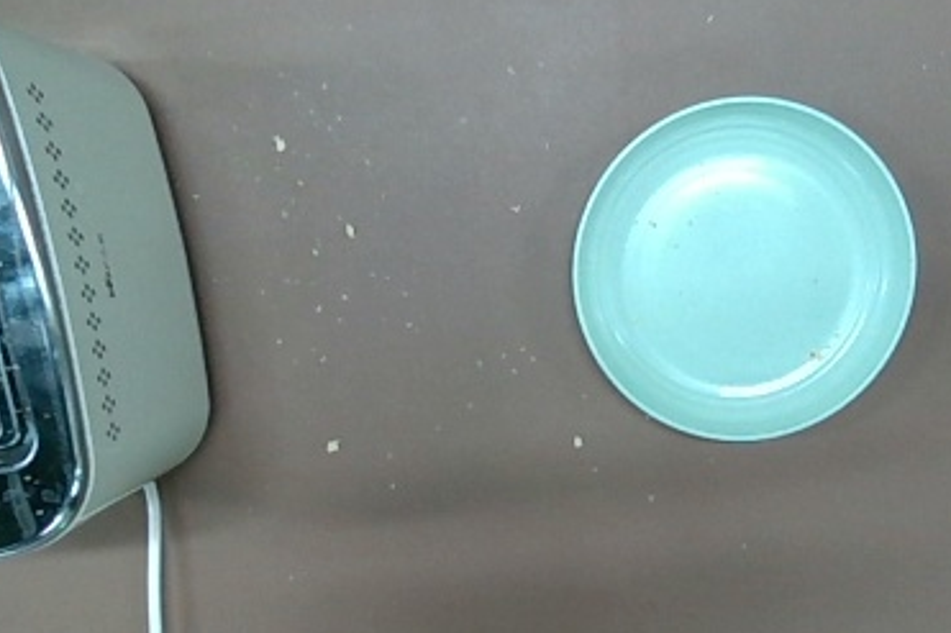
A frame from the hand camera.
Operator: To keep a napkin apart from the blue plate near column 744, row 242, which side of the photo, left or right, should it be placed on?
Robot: Left
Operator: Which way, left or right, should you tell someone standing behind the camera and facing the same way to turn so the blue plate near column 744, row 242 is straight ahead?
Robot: Right
